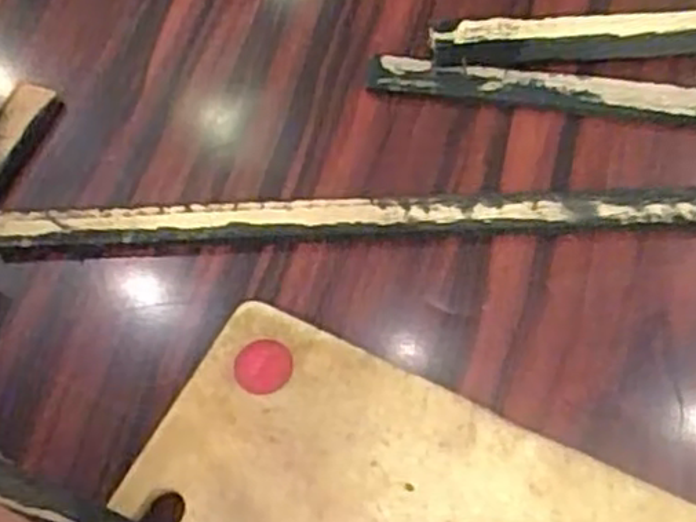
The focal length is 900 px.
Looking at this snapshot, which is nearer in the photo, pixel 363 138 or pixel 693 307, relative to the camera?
pixel 693 307

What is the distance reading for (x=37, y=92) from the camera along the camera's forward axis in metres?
0.468

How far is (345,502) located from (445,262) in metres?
0.118

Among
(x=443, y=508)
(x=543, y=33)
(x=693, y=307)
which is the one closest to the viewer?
(x=443, y=508)

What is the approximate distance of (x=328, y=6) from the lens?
48.1cm

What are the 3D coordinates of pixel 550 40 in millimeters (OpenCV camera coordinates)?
(99, -108, 438)

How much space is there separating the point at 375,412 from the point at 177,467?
3.20 inches

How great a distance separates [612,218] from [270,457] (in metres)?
0.184

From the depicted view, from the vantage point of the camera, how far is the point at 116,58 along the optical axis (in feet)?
1.592

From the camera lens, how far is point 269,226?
1.367ft

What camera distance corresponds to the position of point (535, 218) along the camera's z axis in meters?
0.404

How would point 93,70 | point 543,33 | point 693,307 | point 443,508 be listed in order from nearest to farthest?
point 443,508 → point 693,307 → point 543,33 → point 93,70

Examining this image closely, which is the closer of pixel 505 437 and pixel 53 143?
pixel 505 437

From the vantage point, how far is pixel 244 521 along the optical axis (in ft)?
1.148

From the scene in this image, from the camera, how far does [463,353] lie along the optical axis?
0.388m

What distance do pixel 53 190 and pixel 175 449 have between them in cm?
14.7

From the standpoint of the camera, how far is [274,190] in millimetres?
436

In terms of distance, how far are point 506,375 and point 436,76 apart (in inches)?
6.15

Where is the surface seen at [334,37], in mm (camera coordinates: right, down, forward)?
(-6, -114, 473)

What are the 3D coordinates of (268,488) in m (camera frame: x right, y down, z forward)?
(-0.031, 0.090, 0.356)

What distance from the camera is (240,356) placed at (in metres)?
0.382

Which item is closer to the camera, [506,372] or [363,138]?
[506,372]

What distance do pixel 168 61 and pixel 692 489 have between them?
328 mm
